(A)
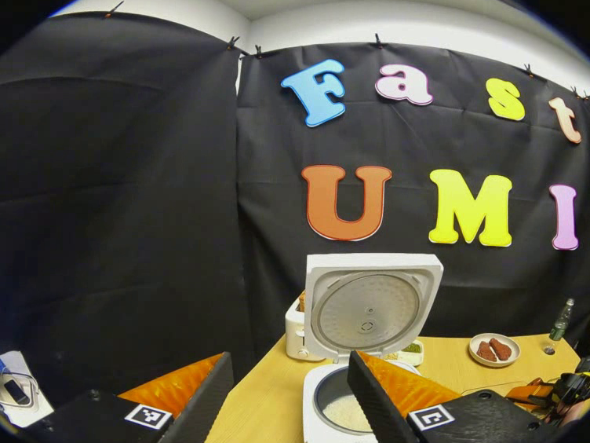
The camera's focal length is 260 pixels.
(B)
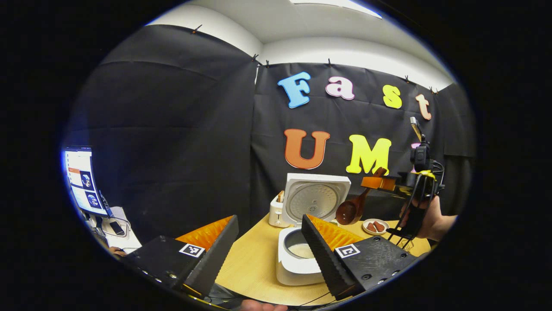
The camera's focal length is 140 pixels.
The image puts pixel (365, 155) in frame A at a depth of 83.0 cm.
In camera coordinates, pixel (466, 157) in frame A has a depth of 70.4 cm.
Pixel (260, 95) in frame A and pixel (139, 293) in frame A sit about 92.2 cm from each other.
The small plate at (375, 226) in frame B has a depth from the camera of 54.7 cm.
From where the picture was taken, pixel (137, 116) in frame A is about 55.0 cm away.
